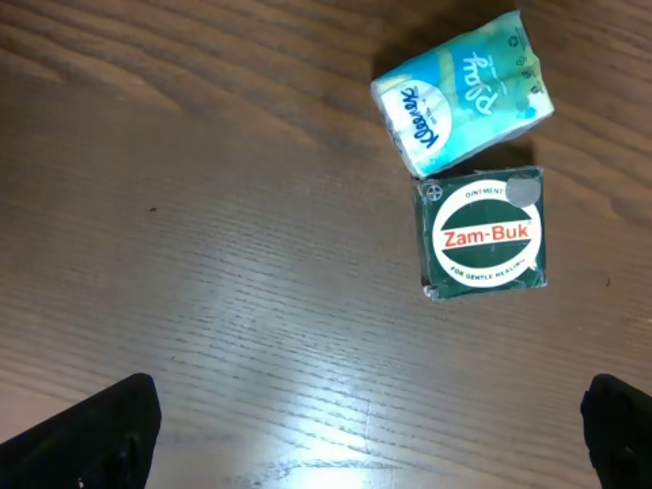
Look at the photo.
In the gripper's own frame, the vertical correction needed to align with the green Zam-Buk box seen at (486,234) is 2.1cm down.
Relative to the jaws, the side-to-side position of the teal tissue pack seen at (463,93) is 4.5cm right.
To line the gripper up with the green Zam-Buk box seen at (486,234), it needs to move 6.1cm right.
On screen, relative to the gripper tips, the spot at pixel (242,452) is lower.
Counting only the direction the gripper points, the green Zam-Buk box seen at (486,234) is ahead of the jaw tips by 13.3cm.
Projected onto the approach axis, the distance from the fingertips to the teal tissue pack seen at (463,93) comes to 14.1cm.
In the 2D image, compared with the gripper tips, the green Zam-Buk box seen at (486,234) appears higher.
